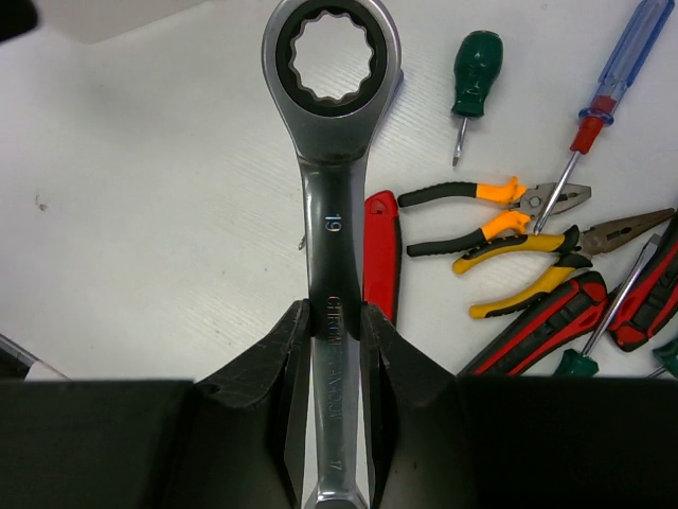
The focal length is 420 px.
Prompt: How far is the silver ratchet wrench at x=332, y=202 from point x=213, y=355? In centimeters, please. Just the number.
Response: 30

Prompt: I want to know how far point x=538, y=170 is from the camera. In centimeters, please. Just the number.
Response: 32

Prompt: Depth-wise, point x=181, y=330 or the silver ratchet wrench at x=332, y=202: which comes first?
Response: silver ratchet wrench at x=332, y=202

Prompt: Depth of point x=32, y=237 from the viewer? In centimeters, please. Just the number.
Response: 40

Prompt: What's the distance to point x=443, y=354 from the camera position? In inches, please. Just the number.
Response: 13

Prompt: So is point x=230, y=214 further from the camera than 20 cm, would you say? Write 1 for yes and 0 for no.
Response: 1

